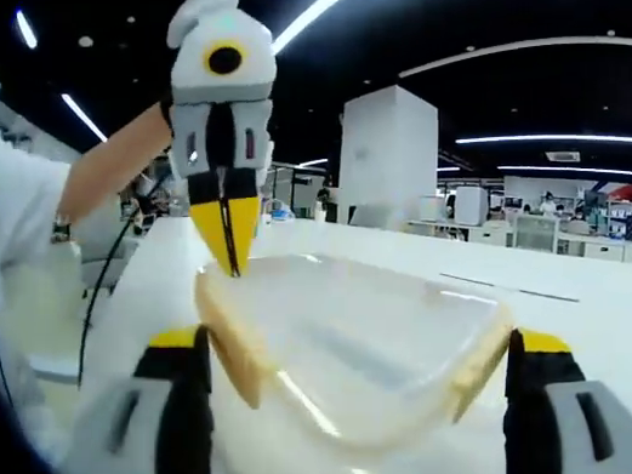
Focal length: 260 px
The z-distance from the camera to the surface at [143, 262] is 45 centimetres.
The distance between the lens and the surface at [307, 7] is 161 centimetres.
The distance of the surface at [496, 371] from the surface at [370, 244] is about 75 centimetres.
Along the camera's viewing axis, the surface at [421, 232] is 279 centimetres out.
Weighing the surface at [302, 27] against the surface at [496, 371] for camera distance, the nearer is the surface at [496, 371].
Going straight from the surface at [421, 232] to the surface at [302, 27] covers 261 centimetres.
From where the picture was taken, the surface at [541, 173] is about 392 centimetres away.
